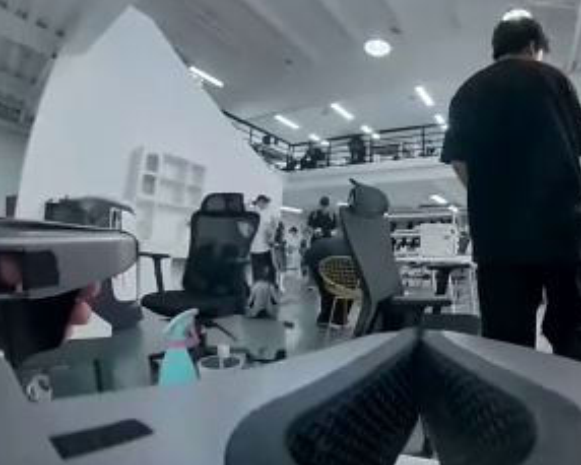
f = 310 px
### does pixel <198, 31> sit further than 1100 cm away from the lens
No

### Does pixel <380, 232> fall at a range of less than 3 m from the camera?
Yes

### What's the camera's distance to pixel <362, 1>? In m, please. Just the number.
5.266

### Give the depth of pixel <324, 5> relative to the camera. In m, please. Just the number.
5.554

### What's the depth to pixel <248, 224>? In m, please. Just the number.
2.280

